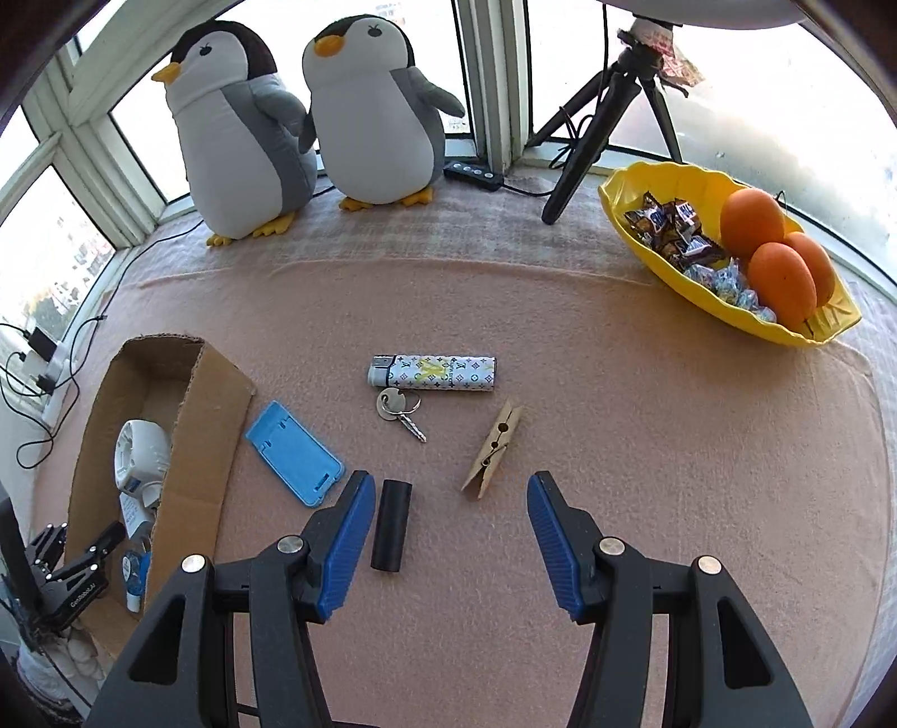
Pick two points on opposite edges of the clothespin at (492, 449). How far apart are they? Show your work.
Real size ≈ 4.9 cm
Opposite edges: (476, 482), (515, 405)
Size in the image = √((515 − 476)² + (482 − 405)²) = 86 px
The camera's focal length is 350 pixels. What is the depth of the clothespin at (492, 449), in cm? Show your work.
Distance from the camera = focal length × real size ÷ size in the image = 350 × 4.9 ÷ 86 = 19.9 cm
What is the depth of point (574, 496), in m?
0.18
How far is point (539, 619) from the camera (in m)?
0.15
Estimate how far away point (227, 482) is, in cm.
20.7
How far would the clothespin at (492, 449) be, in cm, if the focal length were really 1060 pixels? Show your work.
Distance from the camera = focal length × real size ÷ size in the image = 1060 × 4.9 ÷ 86 = 60.4 cm
